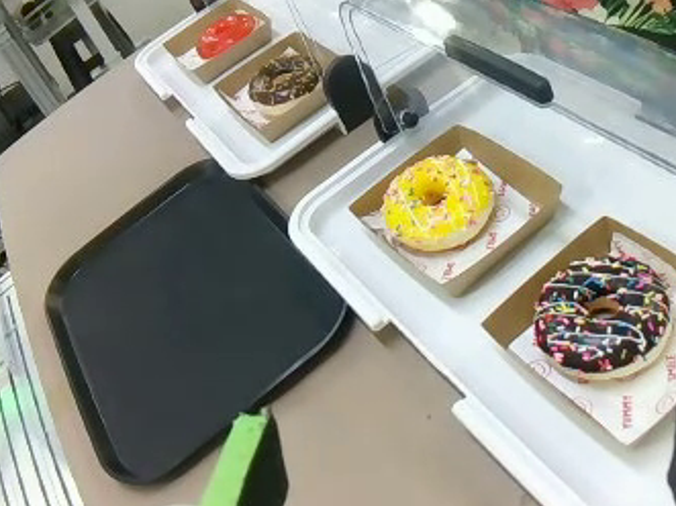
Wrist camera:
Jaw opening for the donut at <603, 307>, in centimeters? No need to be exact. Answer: 9cm.
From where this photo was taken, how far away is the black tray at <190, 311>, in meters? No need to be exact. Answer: 0.65m.
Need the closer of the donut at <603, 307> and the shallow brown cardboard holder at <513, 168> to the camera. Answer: The donut.
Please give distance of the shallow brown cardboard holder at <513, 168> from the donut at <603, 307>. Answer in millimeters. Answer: 179mm.
